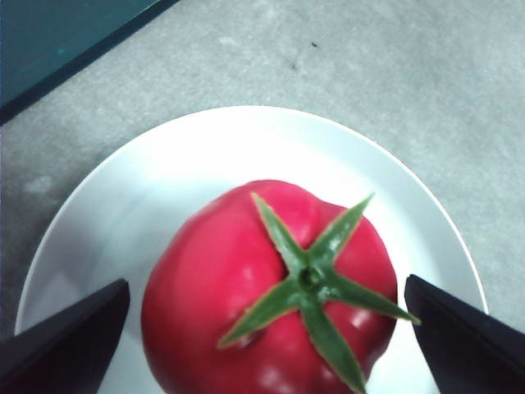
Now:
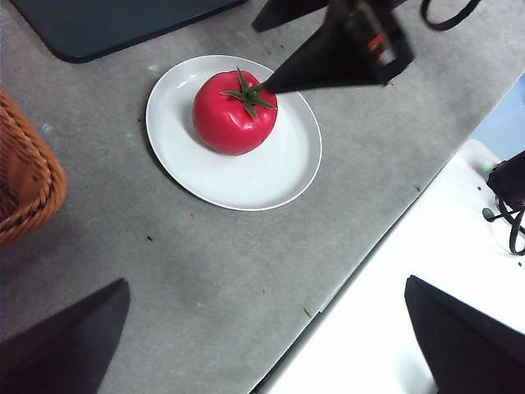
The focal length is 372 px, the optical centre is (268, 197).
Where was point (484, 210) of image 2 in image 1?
out of view
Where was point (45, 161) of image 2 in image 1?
out of view
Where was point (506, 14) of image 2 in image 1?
out of view
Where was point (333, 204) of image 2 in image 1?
out of view
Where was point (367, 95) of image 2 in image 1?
[498, 103]
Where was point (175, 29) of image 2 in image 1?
[82, 67]
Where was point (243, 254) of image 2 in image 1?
out of view
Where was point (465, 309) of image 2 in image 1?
on the gripper
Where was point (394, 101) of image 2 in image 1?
out of view
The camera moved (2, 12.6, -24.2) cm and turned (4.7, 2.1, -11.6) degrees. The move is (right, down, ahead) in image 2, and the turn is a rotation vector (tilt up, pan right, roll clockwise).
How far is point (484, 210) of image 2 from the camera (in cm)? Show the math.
Same point in image 1: out of view, so can't triangulate
Depth by eye ~ 49.1 cm
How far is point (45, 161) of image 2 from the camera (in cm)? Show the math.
Same point in image 1: out of view, so can't triangulate
Depth by eye ~ 26.0 cm
